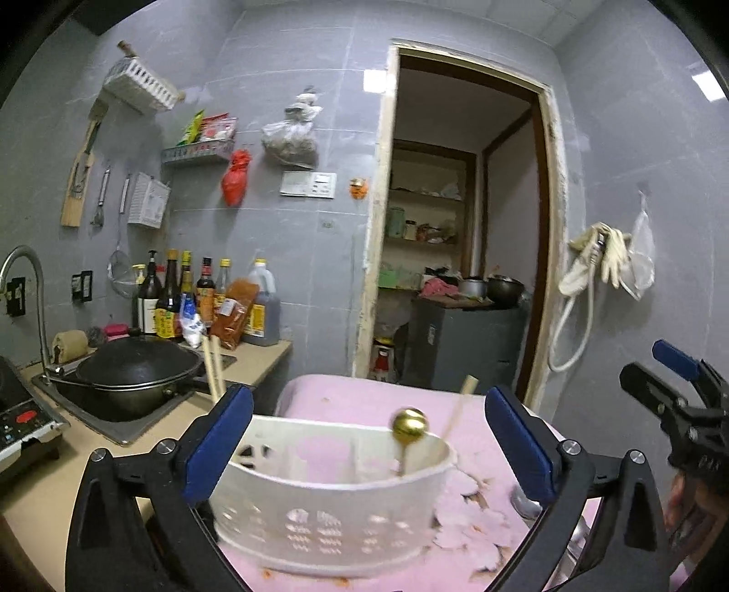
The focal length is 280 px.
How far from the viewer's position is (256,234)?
832mm

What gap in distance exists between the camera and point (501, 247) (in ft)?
5.427

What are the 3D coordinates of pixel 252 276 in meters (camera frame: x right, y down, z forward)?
(-0.339, -0.092, 0.782)

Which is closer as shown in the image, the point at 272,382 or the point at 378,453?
the point at 378,453

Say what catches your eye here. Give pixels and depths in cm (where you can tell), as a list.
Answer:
- white plastic utensil caddy [328,496]: 13.7 cm
- black wok [136,373]: 36.2 cm
- doorway [460,227]: 213.0 cm
- wooden counter [54,491]
- gold spoon [408,426]: 20.1 cm
- pink flowered table cover [364,396]: 51.0 cm

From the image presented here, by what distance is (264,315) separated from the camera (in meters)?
0.765

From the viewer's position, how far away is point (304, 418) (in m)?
0.417

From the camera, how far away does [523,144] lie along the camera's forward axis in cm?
128.5

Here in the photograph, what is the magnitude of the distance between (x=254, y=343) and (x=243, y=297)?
13.9cm

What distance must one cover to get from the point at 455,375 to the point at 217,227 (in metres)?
1.211

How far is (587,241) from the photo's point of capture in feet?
2.446

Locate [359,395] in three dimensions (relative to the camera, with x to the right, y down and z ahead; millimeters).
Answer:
(-13, 167, 516)

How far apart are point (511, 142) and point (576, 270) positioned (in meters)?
1.177

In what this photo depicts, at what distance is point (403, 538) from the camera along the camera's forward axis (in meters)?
0.157

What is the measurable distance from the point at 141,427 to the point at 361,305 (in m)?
0.701

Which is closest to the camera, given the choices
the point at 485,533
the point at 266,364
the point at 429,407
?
the point at 485,533

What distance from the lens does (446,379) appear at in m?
1.295

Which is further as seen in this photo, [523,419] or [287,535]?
[287,535]
